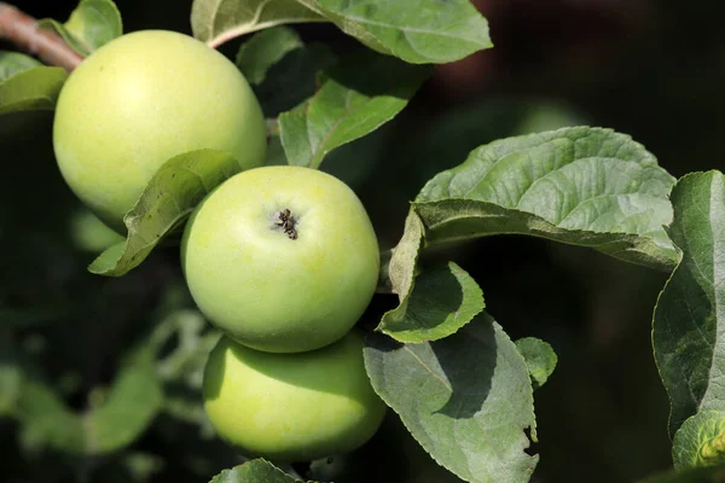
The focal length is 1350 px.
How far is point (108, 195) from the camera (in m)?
0.475
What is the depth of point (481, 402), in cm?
45.2
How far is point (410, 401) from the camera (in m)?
0.452
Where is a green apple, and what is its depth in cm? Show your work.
Position in the image: (150, 117)
Edge pixels: (56, 153), (244, 79)
Span in the image = sqrt((244 - 56)^2 + (153 - 79)^2) = 202 px
Physical span ≈ 7.1 cm
Depth = focal length * physical span / span in the image = 1350 * 7.1 / 202 = 47.5 cm
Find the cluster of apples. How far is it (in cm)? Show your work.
Position in the image: (238, 240)
Edge pixels: (115, 41), (358, 443)
Span in the image = sqrt((358 - 115)^2 + (443 - 41)^2) = 470 px
Physical span ≈ 16.2 cm
Depth = focal length * physical span / span in the image = 1350 * 16.2 / 470 = 46.5 cm
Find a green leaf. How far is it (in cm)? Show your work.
Position in the image: (556, 195)
Edge pixels: (423, 190), (667, 199)
Span in the image = sqrt((667 - 423)^2 + (199 - 190)^2) = 244 px
Physical span ≈ 8.7 cm
Depth = focal length * physical span / span in the image = 1350 * 8.7 / 244 = 48.1 cm
